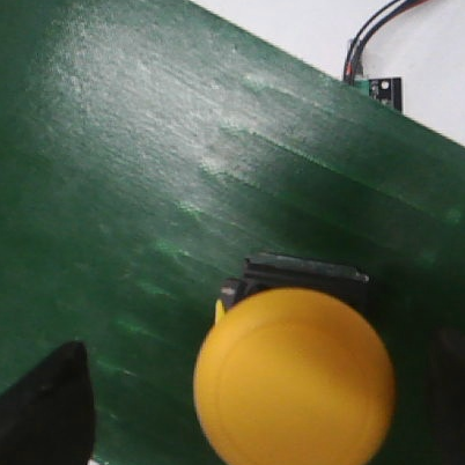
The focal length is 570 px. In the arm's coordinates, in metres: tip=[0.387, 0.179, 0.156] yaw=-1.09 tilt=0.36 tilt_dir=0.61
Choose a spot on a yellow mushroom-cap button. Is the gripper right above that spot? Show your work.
Yellow mushroom-cap button: at (296, 383)
Going straight down, the gripper lands at: (268, 381)
Error right in the image ≈ 0.006 m
Error up in the image ≈ 0.003 m
Image right, in the arm's axes = (cos(yaw), sin(yaw)) = (cos(-1.09), sin(-1.09)) = (0.462, -0.887)
Image up, in the arm's axes = (-sin(yaw), cos(yaw)) = (0.887, 0.462)
Move = error right × image right + error up × image up = 0.006 × (0.462, -0.887) + 0.003 × (0.887, 0.462) = (0.005, -0.004) m
Goal = tip + move = (0.387, 0.179) + (0.005, -0.004) = (0.392, 0.175) m
Length of the move = √(0.005² + (-0.004)²) = 0.006 m
Lined up (within 0.02 m)? 0.006 < 0.02, so yes
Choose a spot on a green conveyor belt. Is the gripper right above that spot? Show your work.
Green conveyor belt: at (98, 142)
Going straight down, the gripper lands at: (268, 381)
Error right in the image ≈ -0.056 m
Error up in the image ≈ 0.060 m
Image right, in the arm's axes = (cos(yaw), sin(yaw)) = (cos(-1.09), sin(-1.09)) = (0.462, -0.887)
Image up, in the arm's axes = (-sin(yaw), cos(yaw)) = (0.887, 0.462)
Move = error right × image right + error up × image up = -0.056 × (0.462, -0.887) + 0.060 × (0.887, 0.462) = (0.027, 0.077) m
Goal = tip + move = (0.387, 0.179) + (0.027, 0.077) = (0.414, 0.256) m
Length of the move = √(0.027² + 0.077²) = 0.082 m
Lined up (within 0.02 m)? 0.082 ≥ 0.02, so no
